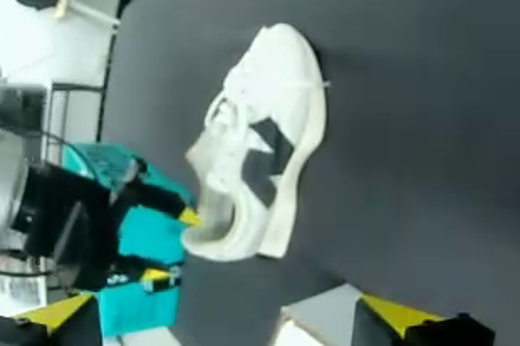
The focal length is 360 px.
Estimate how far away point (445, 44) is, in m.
0.27
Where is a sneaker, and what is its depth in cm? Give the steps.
Pixel: (264, 128)
Endpoints: (218, 258), (293, 29)
Size in the image = sqrt((293 - 218)^2 + (258 - 29)^2) = 241 px
Physical size: about 27.8 cm
Depth = focal length * physical size / size in the image = 360 * 27.8 / 241 = 41.5 cm
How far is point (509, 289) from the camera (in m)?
0.22
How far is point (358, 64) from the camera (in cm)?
35.4
